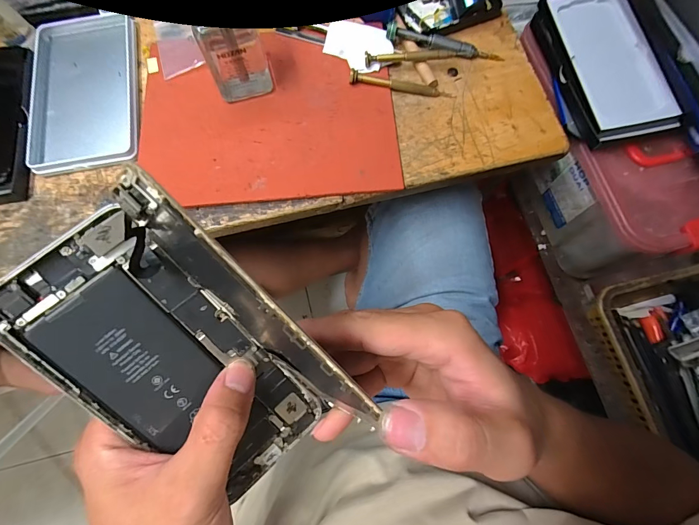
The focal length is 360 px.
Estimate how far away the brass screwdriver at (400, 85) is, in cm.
36.4
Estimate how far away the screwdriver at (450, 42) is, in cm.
37.2
